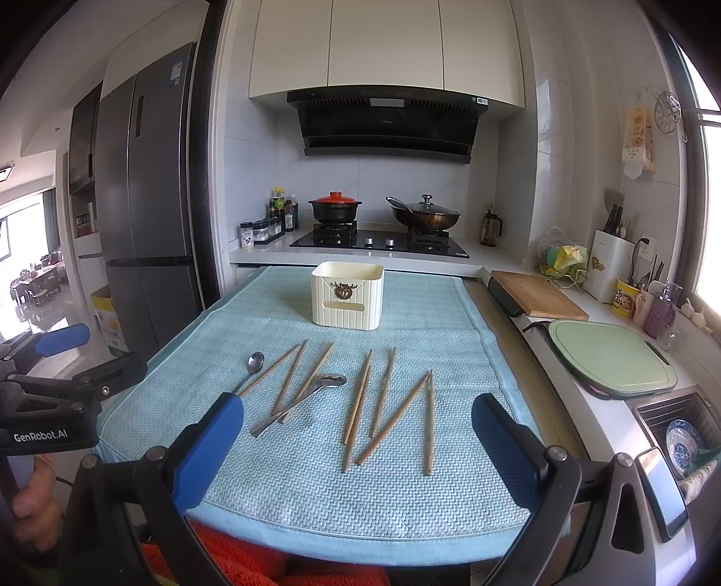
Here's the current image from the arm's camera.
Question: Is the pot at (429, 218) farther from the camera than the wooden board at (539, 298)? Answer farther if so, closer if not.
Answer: farther

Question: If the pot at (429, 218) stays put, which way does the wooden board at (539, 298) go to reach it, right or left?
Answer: left

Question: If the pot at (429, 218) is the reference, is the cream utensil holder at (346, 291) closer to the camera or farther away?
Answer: closer

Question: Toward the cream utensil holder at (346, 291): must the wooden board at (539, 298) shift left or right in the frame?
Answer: left

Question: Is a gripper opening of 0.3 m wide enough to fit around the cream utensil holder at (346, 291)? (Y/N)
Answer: Y

